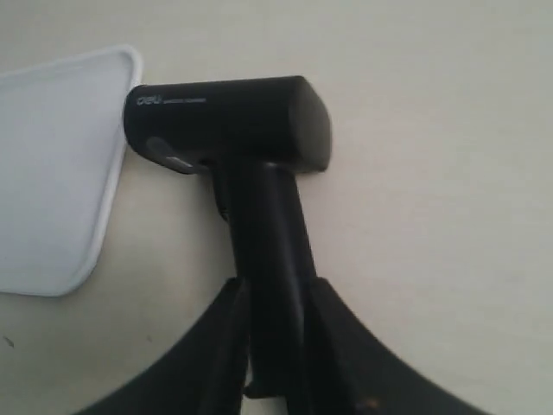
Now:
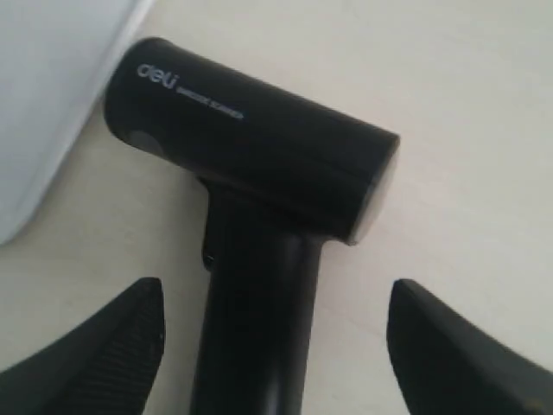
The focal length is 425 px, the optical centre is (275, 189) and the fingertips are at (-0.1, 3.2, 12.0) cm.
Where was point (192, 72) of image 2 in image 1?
[169, 90]
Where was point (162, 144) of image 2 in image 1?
[168, 141]
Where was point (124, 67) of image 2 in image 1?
[128, 104]
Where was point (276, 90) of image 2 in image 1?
[221, 81]
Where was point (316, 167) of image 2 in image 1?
[257, 108]
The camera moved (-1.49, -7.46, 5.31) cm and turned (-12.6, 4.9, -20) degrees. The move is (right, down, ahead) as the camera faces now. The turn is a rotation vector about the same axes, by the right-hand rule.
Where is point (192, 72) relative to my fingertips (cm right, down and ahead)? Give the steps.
Same point in image 1: (169, 90)
Lens distortion: small
Corrected for the turn = (169, 90) rotated by (12.6, -4.9, 20) degrees = (181, -59)
Shift in y = -59 − 72 = -131 px
Pixels from centre = -59 − 189 = -248 px
Depth = (focal length × move down − pixels from centre × move ahead) ÷ shift = (425 × (-7.46) − (-248) × 5.31) ÷ (-131) = (-3170.5 − (-1316.88)) ÷ (-131) = -1853.62 ÷ (-131) = 14.1 cm
Right of the camera = (x − centre x) × depth ÷ focal length = (192 − 275) × 14.1 ÷ 425 = -2.8 cm
Down from the camera = (y − centre y) × depth ÷ focal length = (72 − 189) × 14.1 ÷ 425 = -3.9 cm
Offset = (right, down, depth) − fingertips = (-2.8, -3.9, 14.1) − (-0.1, 3.2, 12.0) = (-2.7, -7.1, 2.1) cm
If I closed now, would that point be between the fingertips? no
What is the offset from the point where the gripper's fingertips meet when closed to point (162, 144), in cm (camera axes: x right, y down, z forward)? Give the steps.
Same point in image 1: (168, 141)
Lens distortion: small
Corrected for the turn = (168, 141) rotated by (12.6, -4.9, 20) degrees = (163, -3)
Shift in y = -3 − 144 = -147 px
Pixels from centre = -3 − 189 = -192 px
Depth = (focal length × move down − pixels from centre × move ahead) ÷ shift = (425 × (-7.46) − (-192) × 5.31) ÷ (-147) = (-3170.5 − (-1019.52)) ÷ (-147) = -2150.98 ÷ (-147) = 14.6 cm
Right of the camera = (x − centre x) × depth ÷ focal length = (162 − 275) × 14.6 ÷ 425 = -3.9 cm
Down from the camera = (y − centre y) × depth ÷ focal length = (144 − 189) × 14.6 ÷ 425 = -1.5 cm
Offset = (right, down, depth) − fingertips = (-3.9, -1.5, 14.6) − (-0.1, 3.2, 12.0) = (-3.8, -4.7, 2.6) cm
If I closed now, would that point be between the fingertips? no
